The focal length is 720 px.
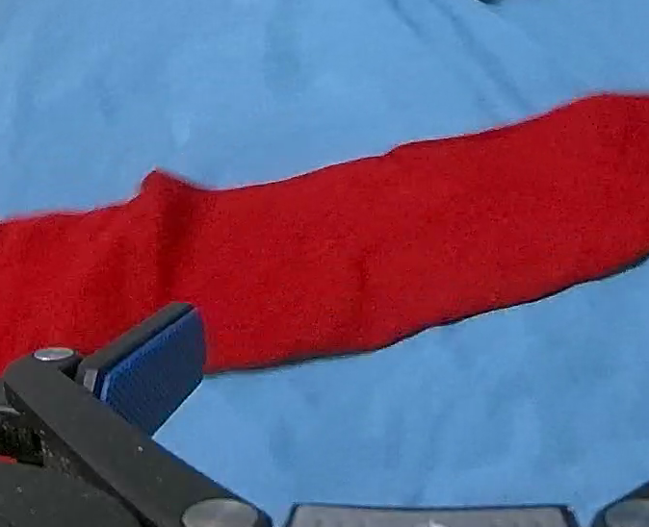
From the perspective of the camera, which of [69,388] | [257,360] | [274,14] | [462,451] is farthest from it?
[274,14]

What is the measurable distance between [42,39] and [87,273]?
0.517 meters

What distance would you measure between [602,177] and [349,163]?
149 mm

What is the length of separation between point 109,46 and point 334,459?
1.877 feet

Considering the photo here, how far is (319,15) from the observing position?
1.832 feet

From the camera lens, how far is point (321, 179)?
41.4 centimetres

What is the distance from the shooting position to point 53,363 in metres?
0.097

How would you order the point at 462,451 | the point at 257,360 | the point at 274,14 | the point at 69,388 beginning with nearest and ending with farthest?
the point at 69,388, the point at 462,451, the point at 257,360, the point at 274,14

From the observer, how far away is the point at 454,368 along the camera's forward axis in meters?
0.300

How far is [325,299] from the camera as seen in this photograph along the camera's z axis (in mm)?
351

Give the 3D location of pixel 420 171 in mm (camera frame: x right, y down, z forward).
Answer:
(52, -50, 381)

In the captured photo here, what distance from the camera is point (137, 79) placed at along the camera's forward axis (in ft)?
2.071

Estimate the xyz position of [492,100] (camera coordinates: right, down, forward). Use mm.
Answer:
(98, -96, 402)

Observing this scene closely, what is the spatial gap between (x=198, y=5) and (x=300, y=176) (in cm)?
35.6

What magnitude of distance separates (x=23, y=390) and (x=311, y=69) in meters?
0.450

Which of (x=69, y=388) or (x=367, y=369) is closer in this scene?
(x=69, y=388)

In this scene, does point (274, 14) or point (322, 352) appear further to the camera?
point (274, 14)

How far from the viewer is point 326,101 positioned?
475 millimetres

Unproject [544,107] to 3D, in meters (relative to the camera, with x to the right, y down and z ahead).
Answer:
(0.124, -0.088, 0.381)

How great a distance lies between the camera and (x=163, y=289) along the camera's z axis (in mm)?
405

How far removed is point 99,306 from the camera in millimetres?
420

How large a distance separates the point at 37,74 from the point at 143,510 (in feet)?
2.589
